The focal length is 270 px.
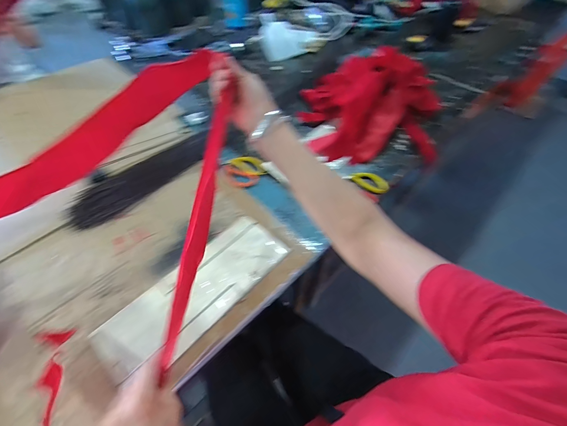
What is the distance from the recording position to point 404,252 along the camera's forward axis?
0.346 metres

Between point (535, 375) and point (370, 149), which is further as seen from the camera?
point (370, 149)

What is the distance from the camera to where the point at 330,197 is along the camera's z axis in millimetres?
402

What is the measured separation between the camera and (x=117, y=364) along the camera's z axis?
46.2cm

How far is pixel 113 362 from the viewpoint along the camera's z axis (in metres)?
0.461

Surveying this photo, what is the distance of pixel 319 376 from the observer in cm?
57.9

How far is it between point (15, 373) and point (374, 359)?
1002 mm

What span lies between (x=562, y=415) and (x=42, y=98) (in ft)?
4.855

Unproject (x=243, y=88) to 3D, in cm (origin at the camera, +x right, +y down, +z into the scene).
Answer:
(-5.9, -18.4, 40.3)

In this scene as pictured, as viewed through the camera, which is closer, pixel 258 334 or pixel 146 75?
pixel 146 75

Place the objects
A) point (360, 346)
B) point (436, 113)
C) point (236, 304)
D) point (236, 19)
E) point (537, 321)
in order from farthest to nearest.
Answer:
point (236, 19), point (360, 346), point (436, 113), point (236, 304), point (537, 321)

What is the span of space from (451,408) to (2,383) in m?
0.636

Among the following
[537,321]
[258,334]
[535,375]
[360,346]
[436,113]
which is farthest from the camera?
[360,346]

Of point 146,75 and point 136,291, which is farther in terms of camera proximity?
point 136,291

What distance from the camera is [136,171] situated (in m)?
0.726

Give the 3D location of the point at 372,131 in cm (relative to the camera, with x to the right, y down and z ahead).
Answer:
(26.9, -24.8, 82.8)

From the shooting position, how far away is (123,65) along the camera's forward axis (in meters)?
1.137

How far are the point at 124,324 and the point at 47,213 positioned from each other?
0.339 m

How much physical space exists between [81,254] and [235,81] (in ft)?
1.624

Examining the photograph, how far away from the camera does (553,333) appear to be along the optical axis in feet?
0.670

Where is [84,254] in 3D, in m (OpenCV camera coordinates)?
(-0.424, 0.089, 0.581)

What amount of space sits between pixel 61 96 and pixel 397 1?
1.687 m

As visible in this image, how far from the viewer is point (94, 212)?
62.7cm
